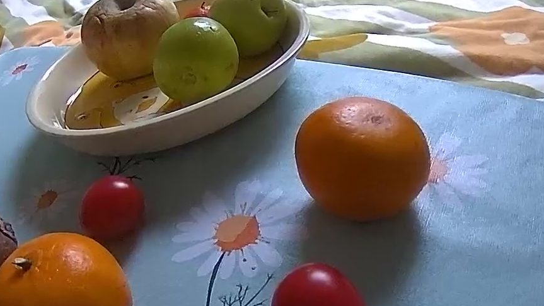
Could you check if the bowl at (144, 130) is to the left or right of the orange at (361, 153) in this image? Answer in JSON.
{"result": "left"}

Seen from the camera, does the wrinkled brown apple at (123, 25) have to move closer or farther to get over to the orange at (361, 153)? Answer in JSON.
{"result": "closer"}

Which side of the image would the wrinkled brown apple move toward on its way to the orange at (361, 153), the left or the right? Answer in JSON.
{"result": "right"}

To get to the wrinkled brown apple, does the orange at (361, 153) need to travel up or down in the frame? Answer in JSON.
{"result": "up"}

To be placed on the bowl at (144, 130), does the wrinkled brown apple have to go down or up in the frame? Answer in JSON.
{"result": "down"}

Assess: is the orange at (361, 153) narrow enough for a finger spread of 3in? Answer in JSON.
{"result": true}

